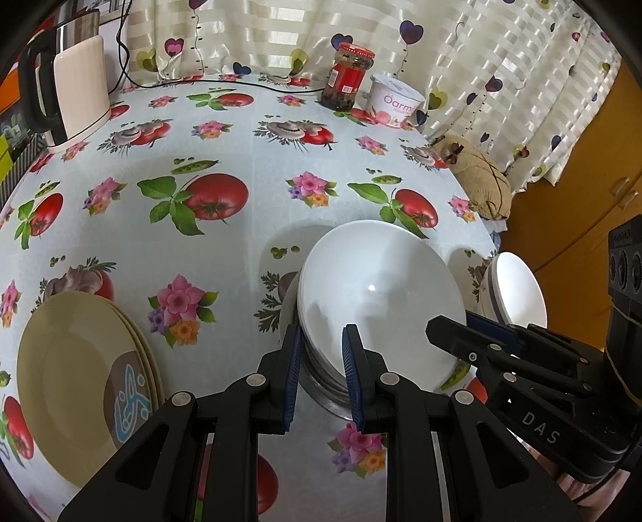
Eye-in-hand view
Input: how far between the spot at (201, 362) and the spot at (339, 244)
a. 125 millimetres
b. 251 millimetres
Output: a.
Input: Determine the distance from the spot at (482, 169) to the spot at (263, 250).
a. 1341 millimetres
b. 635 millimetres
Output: b.
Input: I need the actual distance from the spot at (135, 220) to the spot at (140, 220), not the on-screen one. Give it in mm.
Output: 5 millimetres
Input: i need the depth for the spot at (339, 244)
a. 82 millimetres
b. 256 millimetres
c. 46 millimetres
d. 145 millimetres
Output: d.
